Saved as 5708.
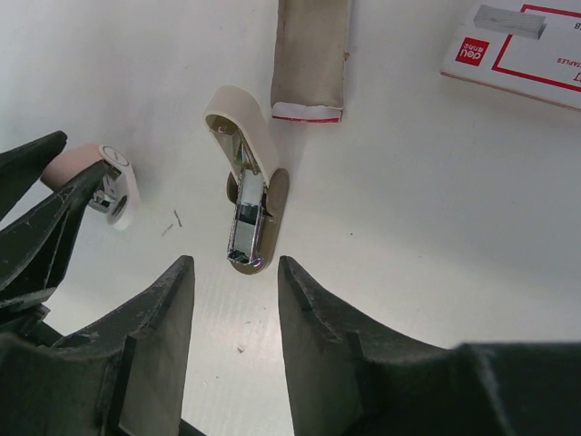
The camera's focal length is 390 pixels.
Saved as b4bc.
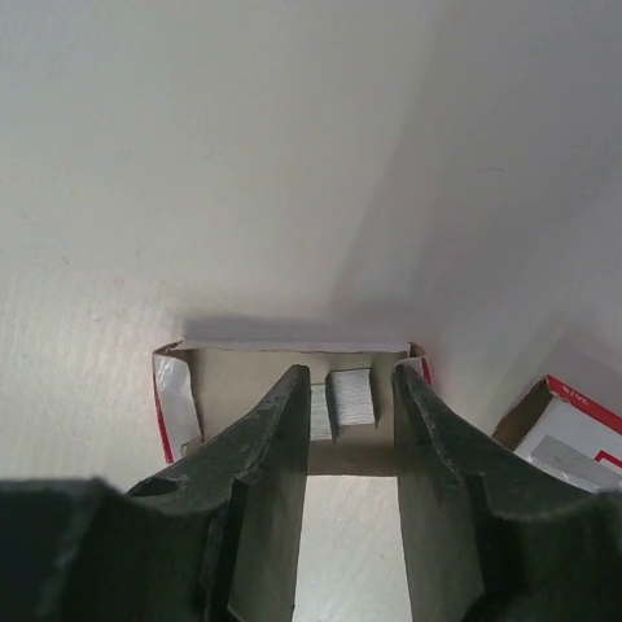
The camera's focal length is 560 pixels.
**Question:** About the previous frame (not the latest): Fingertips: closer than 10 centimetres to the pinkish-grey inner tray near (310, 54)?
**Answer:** no

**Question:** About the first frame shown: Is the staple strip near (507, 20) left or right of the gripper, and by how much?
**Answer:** The left/right gap between the gripper fingers and the staple strip near (507, 20) measures 11.3 centimetres right.

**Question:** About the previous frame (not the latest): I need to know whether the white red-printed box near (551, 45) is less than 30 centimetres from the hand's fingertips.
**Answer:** yes

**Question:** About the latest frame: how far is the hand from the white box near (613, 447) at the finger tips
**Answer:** Straight-line range from the fingertips to the white box near (613, 447): 7.0 centimetres.

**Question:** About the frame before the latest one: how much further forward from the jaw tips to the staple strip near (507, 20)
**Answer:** The along-axis distance from the fingertips to the staple strip near (507, 20) works out to 8.3 centimetres.

